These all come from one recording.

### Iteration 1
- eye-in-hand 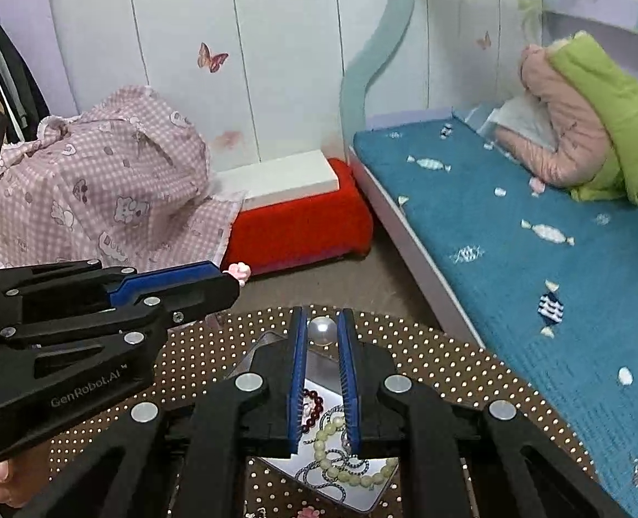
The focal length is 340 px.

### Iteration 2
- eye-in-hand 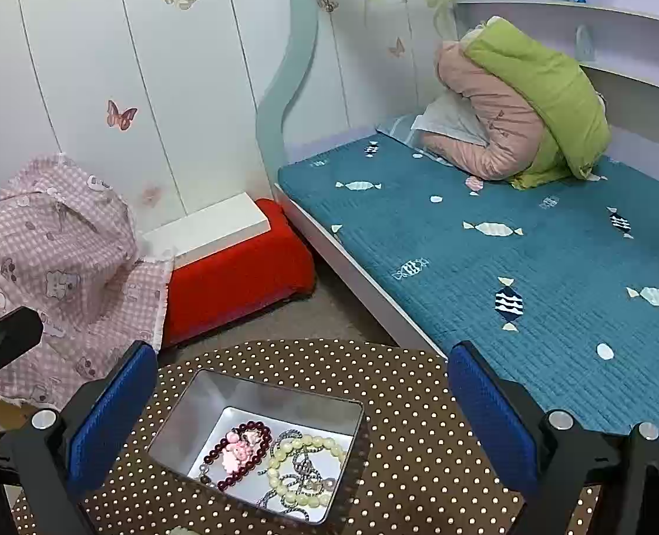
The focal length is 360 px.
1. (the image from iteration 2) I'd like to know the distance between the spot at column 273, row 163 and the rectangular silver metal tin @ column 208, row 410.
130.3 centimetres
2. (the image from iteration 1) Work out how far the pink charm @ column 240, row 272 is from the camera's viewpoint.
17.9 centimetres
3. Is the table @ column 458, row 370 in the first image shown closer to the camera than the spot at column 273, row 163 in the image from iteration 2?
yes
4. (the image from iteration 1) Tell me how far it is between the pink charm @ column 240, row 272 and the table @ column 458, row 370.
23.1 centimetres
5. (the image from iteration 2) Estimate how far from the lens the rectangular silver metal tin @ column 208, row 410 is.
29.5 centimetres
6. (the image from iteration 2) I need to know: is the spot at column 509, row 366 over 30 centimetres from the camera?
yes
